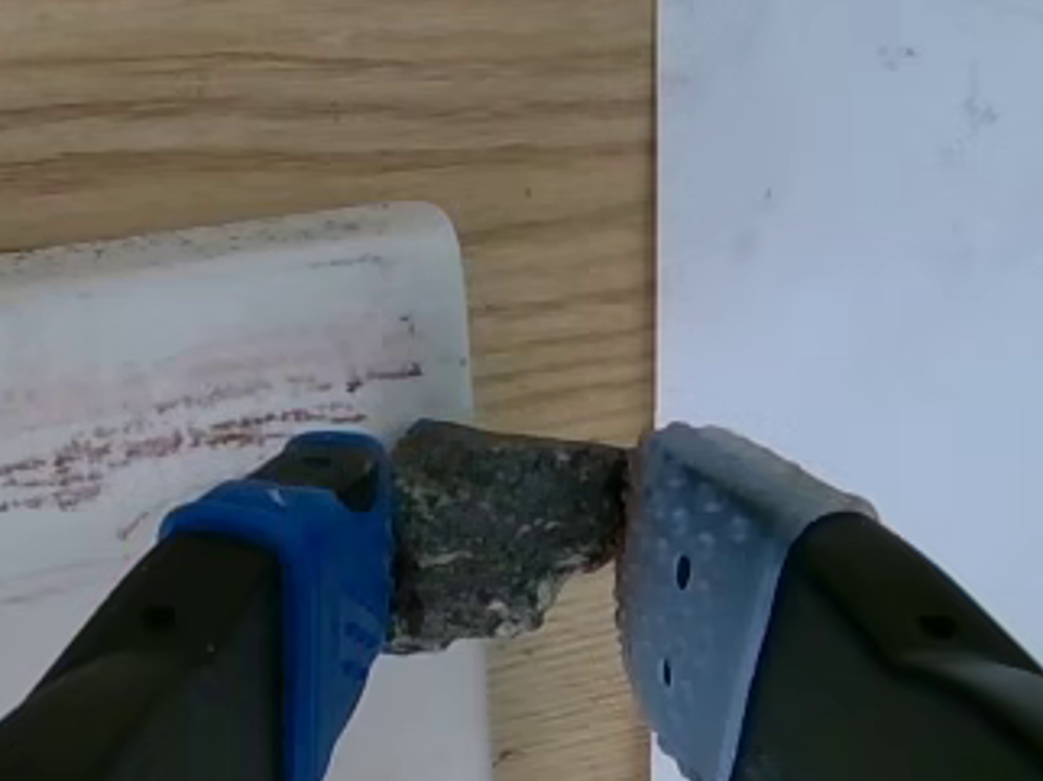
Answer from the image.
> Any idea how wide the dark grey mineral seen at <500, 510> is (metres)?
0.023
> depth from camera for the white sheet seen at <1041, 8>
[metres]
0.131
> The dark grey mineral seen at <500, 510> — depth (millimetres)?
131
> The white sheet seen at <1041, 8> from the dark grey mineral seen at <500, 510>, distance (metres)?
0.077
